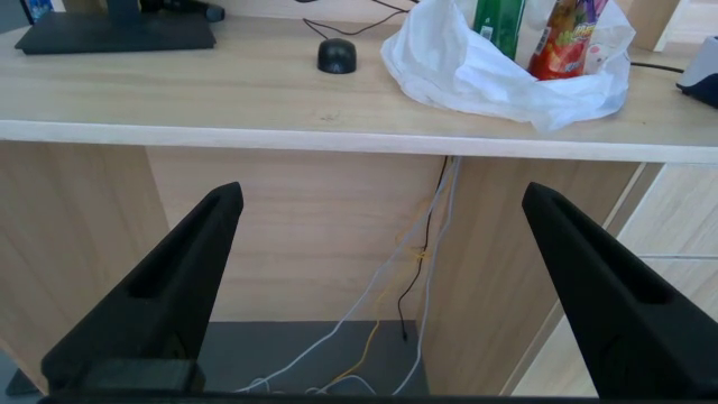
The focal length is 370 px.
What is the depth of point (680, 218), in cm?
42.9
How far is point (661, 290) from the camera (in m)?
0.085
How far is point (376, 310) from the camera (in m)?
1.229
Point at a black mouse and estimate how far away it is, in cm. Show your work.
Pixel: (338, 49)
Edges: (319, 56), (356, 56)
Span in the image = 356 − 319 = 37 px
Real span ≈ 4.7 cm
Distance from the camera = focal length × real span / span in the image = 370 × 4.7 / 37 = 47.0 cm
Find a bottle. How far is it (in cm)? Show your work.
Pixel: (489, 20)
Edges: (474, 21), (518, 29)
Span in the image = √((518 − 474)² + (29 − 21)²) = 45 px
Real span ≈ 5.5 cm
Distance from the camera = focal length × real span / span in the image = 370 × 5.5 / 45 = 45.2 cm
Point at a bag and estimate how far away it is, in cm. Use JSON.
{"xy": [430, 67], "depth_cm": 37.2}
